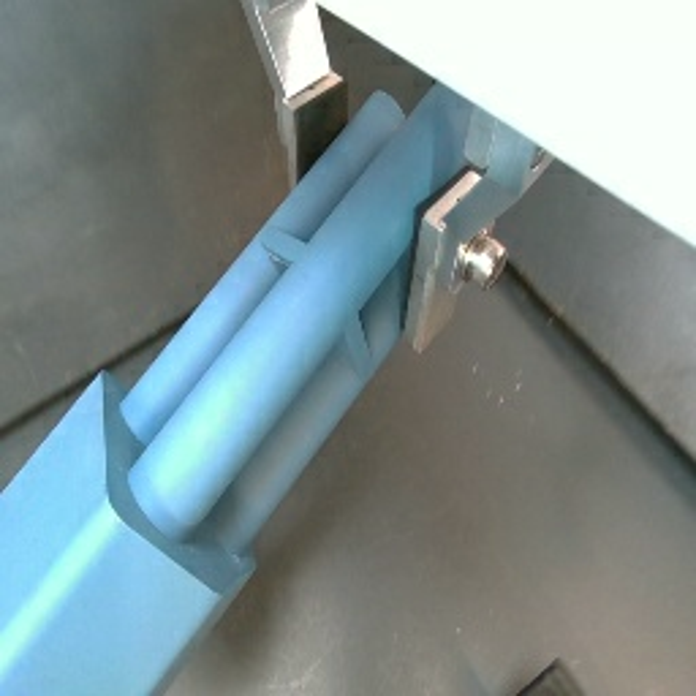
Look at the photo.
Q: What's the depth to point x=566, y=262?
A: The camera is 24.3 centimeters from point x=566, y=262.
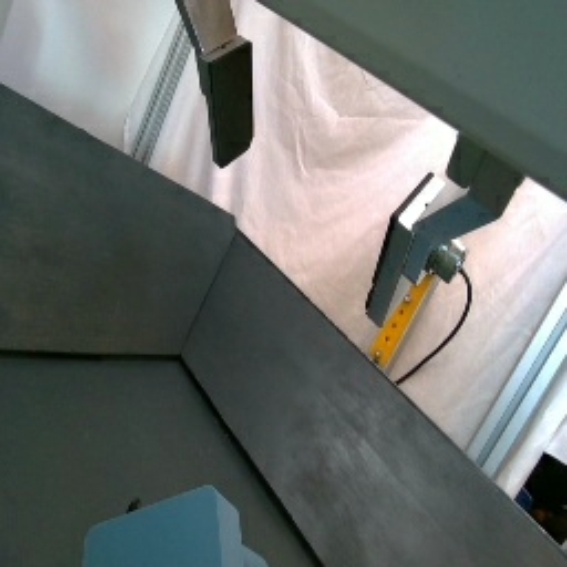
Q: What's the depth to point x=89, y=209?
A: The camera is 41.7 centimeters from point x=89, y=209.
